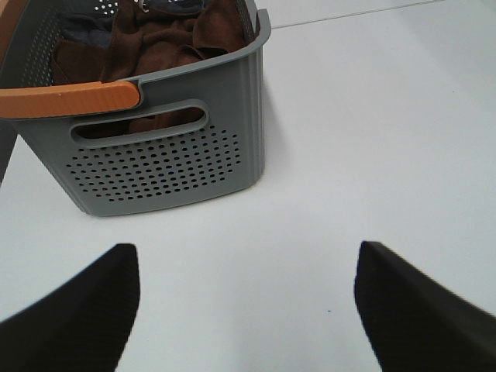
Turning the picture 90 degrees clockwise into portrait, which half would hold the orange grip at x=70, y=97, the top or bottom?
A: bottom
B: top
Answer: B
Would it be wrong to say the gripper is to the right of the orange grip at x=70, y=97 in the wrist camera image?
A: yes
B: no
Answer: B
